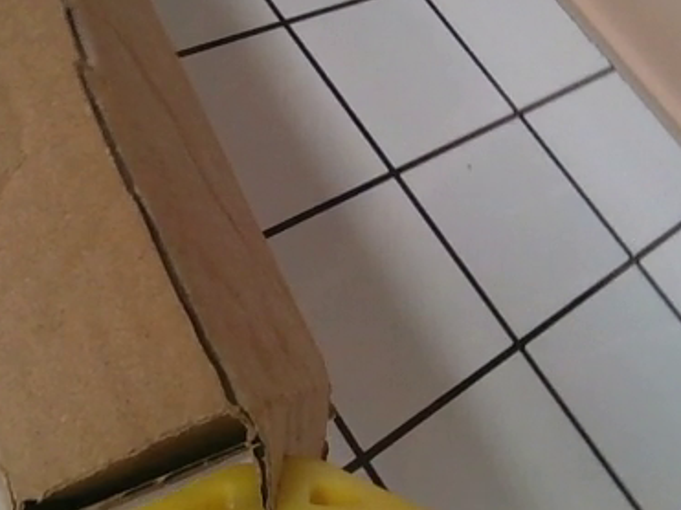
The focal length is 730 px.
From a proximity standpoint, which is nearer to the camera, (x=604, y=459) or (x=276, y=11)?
(x=604, y=459)

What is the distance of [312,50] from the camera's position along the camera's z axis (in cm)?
37.6

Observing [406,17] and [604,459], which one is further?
[406,17]

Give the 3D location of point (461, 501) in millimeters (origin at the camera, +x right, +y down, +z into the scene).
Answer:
(48, 99, 300)

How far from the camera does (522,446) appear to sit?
0.323 metres

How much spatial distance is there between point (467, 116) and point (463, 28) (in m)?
0.066

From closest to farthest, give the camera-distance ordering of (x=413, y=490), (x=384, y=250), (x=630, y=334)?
(x=413, y=490) < (x=384, y=250) < (x=630, y=334)

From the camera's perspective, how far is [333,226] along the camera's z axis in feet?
1.091

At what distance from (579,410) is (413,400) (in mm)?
84

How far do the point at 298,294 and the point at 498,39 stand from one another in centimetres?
22.4

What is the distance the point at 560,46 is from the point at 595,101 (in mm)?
42

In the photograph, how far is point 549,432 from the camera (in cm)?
33.2

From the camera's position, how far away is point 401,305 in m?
0.329

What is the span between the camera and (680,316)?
0.398 metres

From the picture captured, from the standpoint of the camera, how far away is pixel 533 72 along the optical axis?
0.439 metres

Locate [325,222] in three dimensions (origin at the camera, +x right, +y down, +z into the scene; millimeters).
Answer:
(-7, -15, 331)

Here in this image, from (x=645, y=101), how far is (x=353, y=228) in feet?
0.788

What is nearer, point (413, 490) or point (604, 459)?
point (413, 490)

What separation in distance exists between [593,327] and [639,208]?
0.299ft

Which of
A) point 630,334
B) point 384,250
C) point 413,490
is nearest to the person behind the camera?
point 413,490

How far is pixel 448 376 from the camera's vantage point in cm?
32.3

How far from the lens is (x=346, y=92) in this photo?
372 millimetres

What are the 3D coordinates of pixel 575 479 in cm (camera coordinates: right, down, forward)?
(10.0, 9.6, 32.7)
